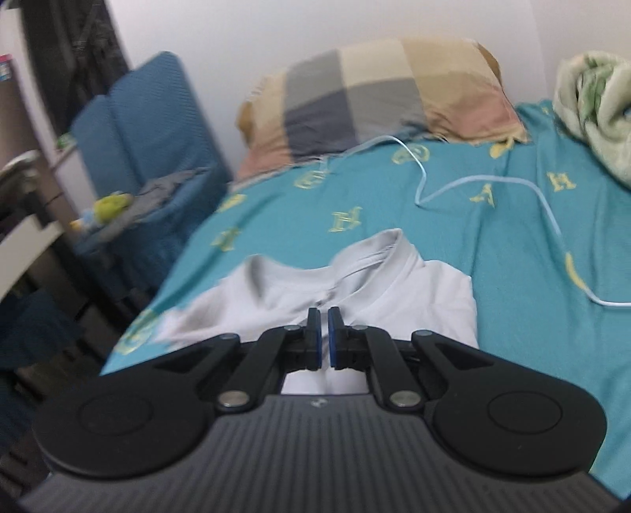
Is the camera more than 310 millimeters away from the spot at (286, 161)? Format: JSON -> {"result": true}
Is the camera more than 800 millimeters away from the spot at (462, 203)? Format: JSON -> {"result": false}
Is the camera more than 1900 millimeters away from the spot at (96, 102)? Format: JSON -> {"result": false}
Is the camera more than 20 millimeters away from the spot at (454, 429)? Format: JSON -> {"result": true}
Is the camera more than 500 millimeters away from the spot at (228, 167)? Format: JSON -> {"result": true}
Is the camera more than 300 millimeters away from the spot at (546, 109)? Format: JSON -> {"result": true}
